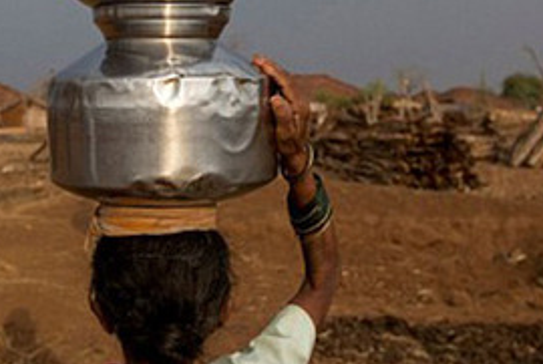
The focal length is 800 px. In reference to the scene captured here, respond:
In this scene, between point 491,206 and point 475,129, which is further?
point 475,129

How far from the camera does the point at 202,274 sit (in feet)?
4.19

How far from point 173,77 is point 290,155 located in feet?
0.90

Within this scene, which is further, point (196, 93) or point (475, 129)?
point (475, 129)

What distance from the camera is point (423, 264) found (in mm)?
7116

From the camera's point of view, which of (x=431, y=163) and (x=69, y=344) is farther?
(x=431, y=163)

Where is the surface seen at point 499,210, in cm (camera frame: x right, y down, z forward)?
(208, 23, 792)

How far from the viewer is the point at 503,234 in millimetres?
7571

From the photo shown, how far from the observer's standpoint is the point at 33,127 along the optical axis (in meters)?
27.0

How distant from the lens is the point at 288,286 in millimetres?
6669

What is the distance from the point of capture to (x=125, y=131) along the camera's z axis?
48.0 inches

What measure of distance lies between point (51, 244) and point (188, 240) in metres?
6.15

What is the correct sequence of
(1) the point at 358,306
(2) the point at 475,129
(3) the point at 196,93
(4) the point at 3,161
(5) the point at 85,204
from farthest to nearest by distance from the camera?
(2) the point at 475,129 → (4) the point at 3,161 → (5) the point at 85,204 → (1) the point at 358,306 → (3) the point at 196,93

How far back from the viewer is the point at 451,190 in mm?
11333

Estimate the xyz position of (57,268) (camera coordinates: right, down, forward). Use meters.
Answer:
(-1.73, 0.70, 6.38)

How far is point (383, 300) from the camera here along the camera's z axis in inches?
251

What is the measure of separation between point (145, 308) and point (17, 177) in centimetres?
1135

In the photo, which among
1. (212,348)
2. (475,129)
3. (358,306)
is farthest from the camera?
(475,129)

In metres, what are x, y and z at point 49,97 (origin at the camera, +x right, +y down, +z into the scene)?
(-0.37, -0.14, 1.31)

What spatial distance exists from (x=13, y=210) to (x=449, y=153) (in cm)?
606

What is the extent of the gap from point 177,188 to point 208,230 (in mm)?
132

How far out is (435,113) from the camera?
45.1 ft

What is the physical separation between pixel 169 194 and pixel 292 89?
0.29m
